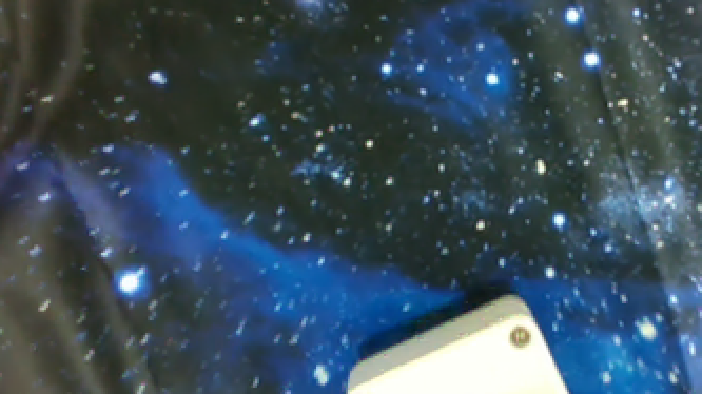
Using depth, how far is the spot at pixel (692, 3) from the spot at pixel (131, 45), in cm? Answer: Approximately 21.8 cm.
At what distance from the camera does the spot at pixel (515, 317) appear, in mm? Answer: The depth is 321 mm.
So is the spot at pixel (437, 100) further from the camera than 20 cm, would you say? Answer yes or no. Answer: Yes
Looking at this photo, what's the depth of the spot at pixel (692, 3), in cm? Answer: Close to 36.3 cm.
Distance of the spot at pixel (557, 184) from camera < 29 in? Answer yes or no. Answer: Yes
